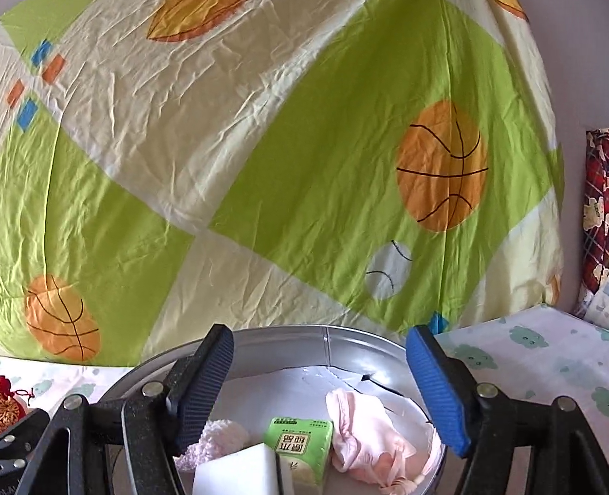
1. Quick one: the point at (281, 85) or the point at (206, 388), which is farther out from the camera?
the point at (281, 85)
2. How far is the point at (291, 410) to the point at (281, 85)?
33.3 cm
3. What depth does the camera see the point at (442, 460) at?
14.1 cm
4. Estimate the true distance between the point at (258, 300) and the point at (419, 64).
36.5 cm
